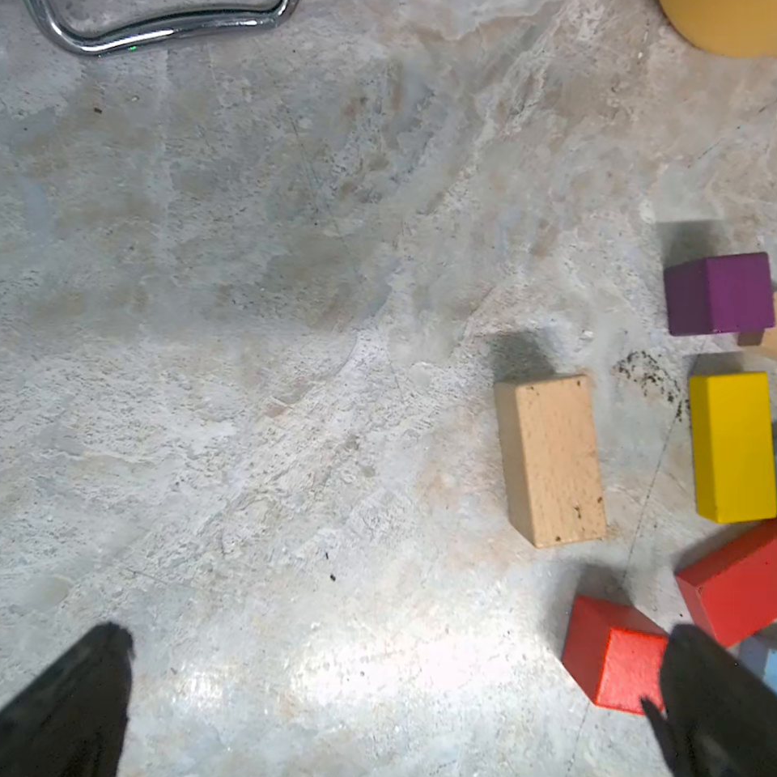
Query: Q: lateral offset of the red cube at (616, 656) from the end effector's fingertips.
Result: right by 3.4 inches
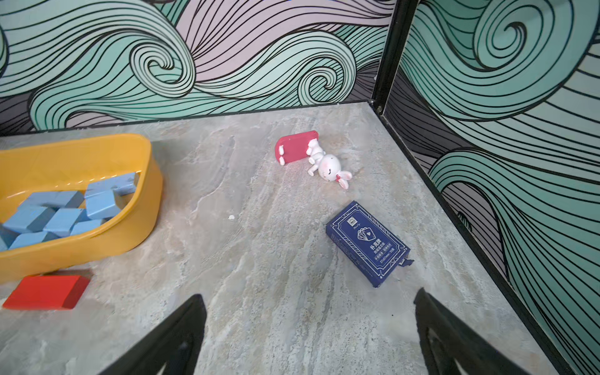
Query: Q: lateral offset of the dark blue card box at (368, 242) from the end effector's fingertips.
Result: right by 3.2 inches
